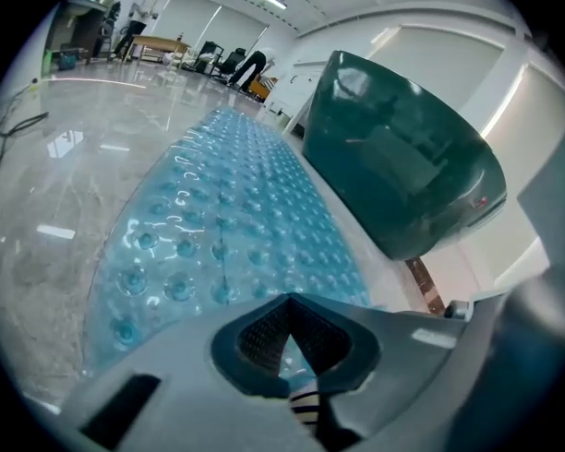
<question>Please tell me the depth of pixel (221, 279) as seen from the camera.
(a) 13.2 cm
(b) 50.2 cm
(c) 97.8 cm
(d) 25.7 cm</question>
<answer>(a)</answer>
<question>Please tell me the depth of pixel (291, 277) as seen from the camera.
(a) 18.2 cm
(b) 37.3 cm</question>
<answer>(a)</answer>
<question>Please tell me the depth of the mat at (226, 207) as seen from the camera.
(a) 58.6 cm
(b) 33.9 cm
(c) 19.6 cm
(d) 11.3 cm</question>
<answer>(c)</answer>
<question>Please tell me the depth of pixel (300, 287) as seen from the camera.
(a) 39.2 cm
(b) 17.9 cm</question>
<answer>(b)</answer>
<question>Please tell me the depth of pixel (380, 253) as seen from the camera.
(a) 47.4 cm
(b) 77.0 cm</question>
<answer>(a)</answer>
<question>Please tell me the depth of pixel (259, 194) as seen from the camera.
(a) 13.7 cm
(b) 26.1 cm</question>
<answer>(b)</answer>
